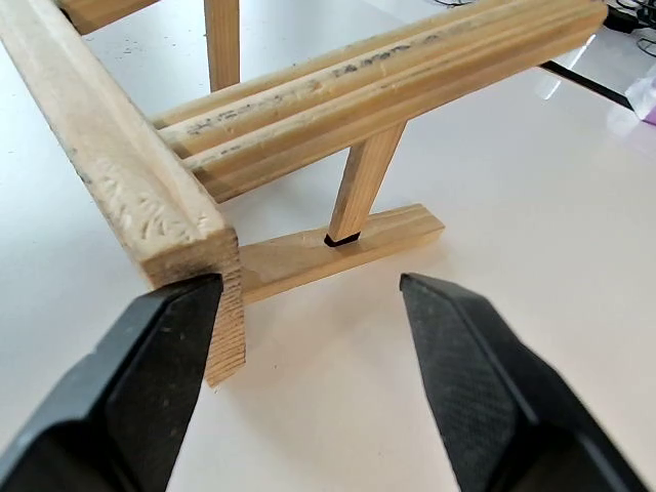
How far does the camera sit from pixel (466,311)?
0.069 meters
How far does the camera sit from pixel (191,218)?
0.085 meters
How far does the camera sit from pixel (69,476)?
0.050 meters
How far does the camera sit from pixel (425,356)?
0.087 meters
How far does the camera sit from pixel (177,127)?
0.111 meters
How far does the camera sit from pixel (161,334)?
0.067 meters
